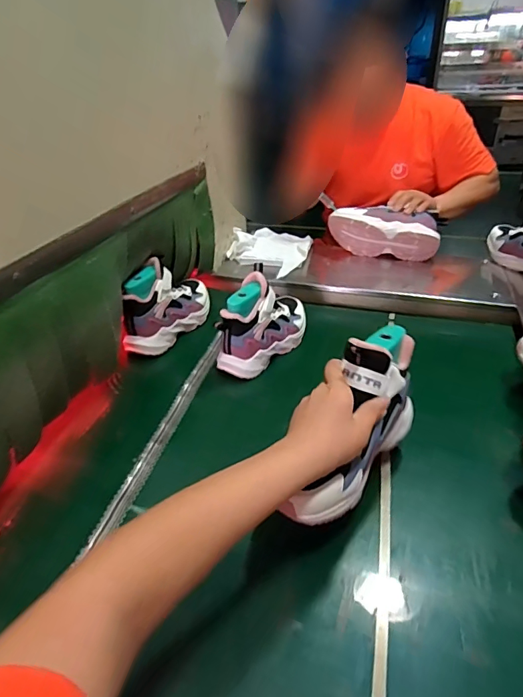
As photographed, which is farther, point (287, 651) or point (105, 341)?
point (105, 341)

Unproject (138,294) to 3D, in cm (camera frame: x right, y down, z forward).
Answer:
(-20.8, -9.1, 75.2)

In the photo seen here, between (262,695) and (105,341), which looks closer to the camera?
(262,695)

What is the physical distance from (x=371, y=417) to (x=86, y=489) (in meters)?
0.36

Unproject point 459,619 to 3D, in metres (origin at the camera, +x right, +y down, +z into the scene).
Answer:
(0.188, 0.257, 0.421)

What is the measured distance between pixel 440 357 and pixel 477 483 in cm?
46.6

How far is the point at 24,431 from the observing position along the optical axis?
522 millimetres

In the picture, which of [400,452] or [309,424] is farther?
[400,452]

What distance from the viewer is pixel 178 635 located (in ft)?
1.32

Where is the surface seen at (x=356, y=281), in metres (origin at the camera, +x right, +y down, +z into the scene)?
(0.232, -0.163, 1.091)

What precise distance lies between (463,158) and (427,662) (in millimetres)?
1095

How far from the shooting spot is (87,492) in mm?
553

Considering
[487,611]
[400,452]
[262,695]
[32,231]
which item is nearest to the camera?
[262,695]

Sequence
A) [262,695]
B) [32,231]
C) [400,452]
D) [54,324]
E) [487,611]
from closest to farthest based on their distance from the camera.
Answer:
[262,695], [487,611], [54,324], [400,452], [32,231]

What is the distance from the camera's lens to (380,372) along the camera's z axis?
473 mm

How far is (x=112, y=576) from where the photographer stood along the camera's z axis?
0.829ft

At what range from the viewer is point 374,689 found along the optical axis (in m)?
0.38

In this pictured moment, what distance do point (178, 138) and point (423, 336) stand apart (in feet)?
2.16

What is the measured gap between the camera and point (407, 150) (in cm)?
111.5

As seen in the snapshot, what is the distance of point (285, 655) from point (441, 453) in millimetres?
338

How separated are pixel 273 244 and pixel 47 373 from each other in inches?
26.65

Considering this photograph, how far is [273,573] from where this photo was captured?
46.3 cm

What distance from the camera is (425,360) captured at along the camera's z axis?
100.7cm
